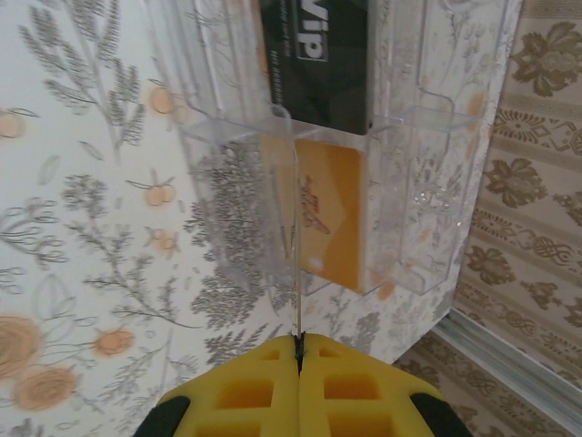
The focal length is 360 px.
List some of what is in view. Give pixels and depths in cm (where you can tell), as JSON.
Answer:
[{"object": "clear plastic box", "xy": [409, 182]}, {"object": "orange card", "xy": [332, 209], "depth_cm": 17.7}, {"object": "black VIP card", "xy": [317, 55], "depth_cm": 14.2}]

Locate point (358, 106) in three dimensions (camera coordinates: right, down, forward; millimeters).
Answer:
(26, -45, 142)

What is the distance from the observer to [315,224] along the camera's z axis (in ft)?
0.62

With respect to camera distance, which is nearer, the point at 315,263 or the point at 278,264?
the point at 315,263

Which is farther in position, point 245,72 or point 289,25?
point 245,72

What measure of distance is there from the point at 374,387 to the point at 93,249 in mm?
157

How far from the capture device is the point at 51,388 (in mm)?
193

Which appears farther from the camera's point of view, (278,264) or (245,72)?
(278,264)

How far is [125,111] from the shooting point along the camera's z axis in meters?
0.16

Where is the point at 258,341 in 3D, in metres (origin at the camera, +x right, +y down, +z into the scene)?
(-0.029, 0.101, 0.290)

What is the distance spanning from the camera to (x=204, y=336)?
0.815 ft

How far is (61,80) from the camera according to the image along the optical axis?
138 millimetres

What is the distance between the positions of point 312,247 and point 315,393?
0.14 m

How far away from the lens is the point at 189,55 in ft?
0.54

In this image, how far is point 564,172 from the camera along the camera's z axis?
383 millimetres

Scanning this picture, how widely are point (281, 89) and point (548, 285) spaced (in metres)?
0.47

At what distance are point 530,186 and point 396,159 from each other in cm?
23.0

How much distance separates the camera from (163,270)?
20.5 centimetres
